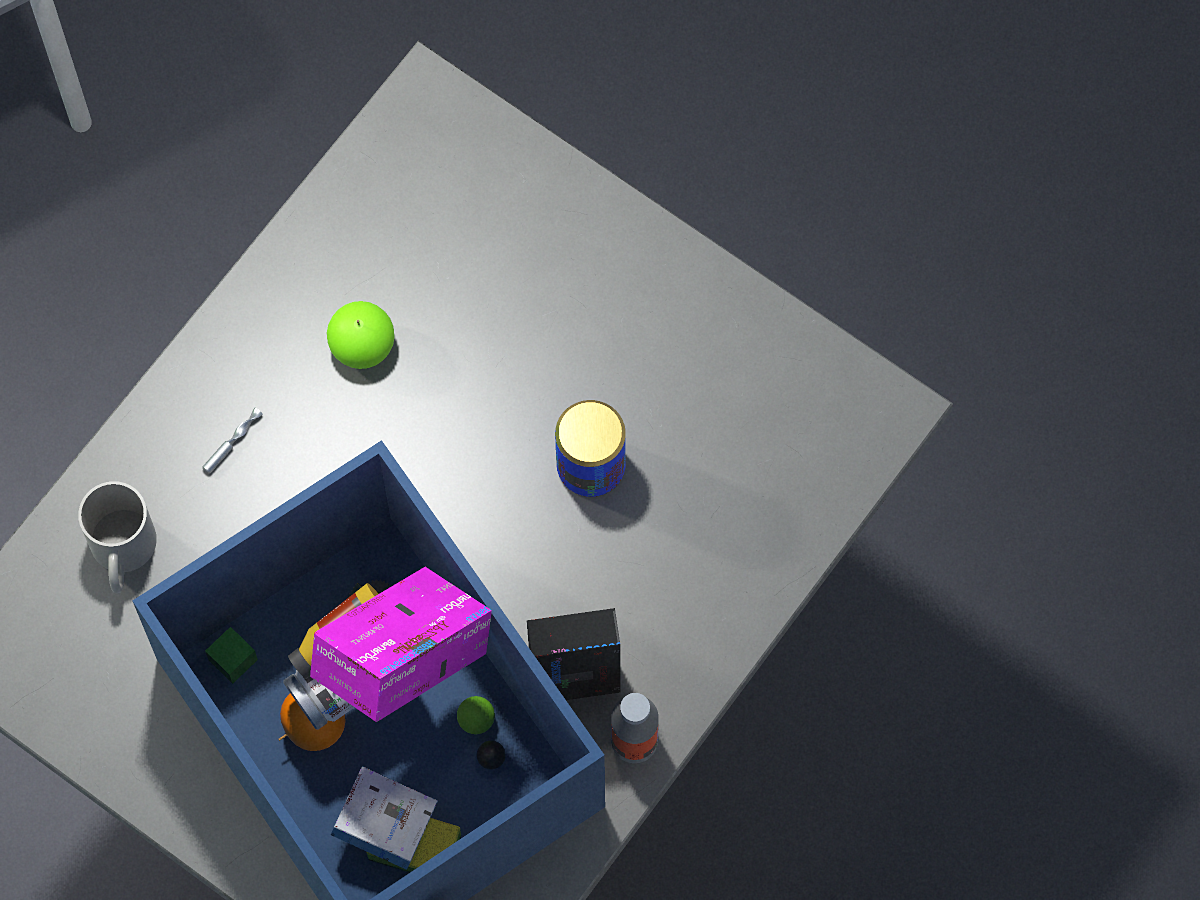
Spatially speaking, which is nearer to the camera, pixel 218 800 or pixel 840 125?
pixel 218 800

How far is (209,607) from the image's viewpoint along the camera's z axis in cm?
403.6

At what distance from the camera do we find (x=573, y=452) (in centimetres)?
406.7

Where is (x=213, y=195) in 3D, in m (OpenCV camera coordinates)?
(-0.515, -0.339, 5.179)

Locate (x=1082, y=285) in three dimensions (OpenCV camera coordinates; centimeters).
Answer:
(63.6, -21.7, 513.2)

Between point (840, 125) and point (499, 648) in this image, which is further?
point (840, 125)

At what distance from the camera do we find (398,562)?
4.14 m

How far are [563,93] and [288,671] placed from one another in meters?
1.36

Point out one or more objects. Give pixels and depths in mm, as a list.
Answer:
- bottle (634, 728): 3967 mm

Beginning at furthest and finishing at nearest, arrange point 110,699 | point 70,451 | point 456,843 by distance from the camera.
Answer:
point 70,451 → point 110,699 → point 456,843

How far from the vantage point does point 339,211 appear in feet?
14.02

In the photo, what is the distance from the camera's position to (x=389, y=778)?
13.338 ft

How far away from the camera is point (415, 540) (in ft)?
13.40

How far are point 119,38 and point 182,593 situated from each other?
4.925ft

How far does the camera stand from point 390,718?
4.09m

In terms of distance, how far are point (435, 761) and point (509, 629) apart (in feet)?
0.81

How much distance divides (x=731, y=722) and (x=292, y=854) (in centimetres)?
108.0

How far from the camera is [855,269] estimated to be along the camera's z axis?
16.866ft
